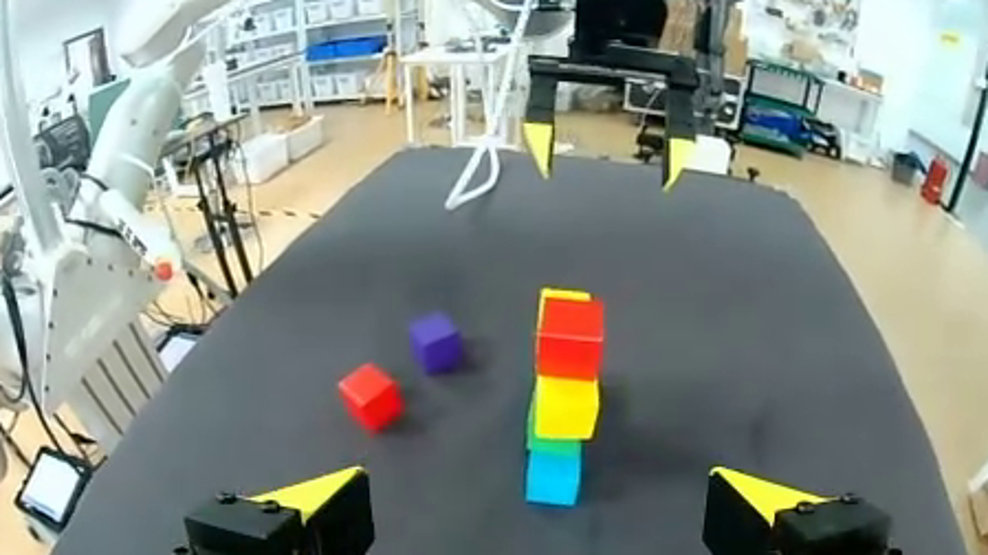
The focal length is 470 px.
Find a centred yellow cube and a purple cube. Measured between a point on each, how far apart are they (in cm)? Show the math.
Centred yellow cube: at (568, 404), depth ≈ 23.0 cm
Purple cube: at (436, 338), depth ≈ 33.8 cm
Gap in the image plane ≈ 9.9 cm
Depth gap = 33.8 − 23.0 = 10.8 cm
Straight-line distance = √(gap in the image plane² + depth gap²) = √(9.9² + 10.8²) = 14.7 cm
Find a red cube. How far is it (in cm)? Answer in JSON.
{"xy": [372, 399], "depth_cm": 28.9}
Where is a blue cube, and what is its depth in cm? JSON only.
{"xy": [553, 472], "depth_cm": 25.7}
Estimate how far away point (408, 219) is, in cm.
53.9
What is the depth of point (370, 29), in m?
3.541
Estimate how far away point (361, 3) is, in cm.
333.6
